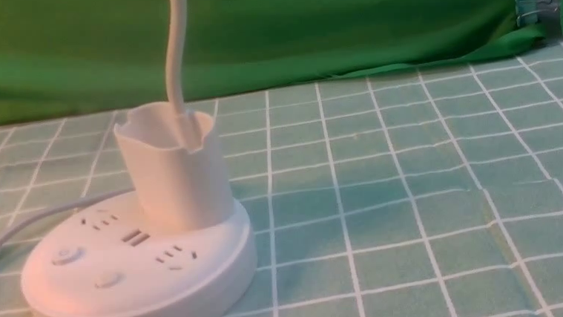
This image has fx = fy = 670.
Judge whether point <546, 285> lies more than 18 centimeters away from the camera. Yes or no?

Yes

